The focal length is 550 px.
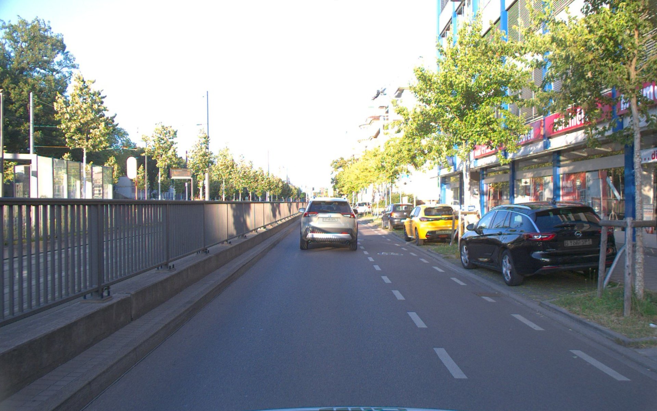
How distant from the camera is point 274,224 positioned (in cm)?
2531

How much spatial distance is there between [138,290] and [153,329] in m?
0.68

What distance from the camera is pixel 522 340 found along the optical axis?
6439 mm

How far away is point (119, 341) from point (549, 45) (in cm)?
591

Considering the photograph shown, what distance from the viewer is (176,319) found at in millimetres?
6493

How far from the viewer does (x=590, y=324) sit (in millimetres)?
7092

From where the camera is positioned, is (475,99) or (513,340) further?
(475,99)

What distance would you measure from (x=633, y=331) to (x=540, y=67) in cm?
374

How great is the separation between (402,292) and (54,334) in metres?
6.23

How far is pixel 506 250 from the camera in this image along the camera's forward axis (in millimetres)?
10869

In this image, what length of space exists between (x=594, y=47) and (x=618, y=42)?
0.28 metres

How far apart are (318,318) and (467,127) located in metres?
11.1

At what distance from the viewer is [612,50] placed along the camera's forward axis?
7185 mm

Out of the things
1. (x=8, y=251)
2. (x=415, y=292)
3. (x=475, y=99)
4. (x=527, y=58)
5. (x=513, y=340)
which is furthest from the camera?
(x=475, y=99)

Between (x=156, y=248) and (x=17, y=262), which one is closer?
(x=17, y=262)

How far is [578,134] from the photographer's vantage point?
60.3 feet

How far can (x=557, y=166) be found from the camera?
20682mm

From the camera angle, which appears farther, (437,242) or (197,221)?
(437,242)

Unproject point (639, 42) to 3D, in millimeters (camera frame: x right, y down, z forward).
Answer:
(4020, -1996, 7282)

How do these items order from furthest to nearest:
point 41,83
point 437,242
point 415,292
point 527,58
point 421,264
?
point 41,83 > point 437,242 > point 421,264 > point 415,292 > point 527,58

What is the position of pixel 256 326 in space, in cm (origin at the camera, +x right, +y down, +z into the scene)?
(-96, 146, 682)

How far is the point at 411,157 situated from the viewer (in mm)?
25556

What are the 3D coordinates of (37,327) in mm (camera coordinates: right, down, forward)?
(-2459, 989, 4575)
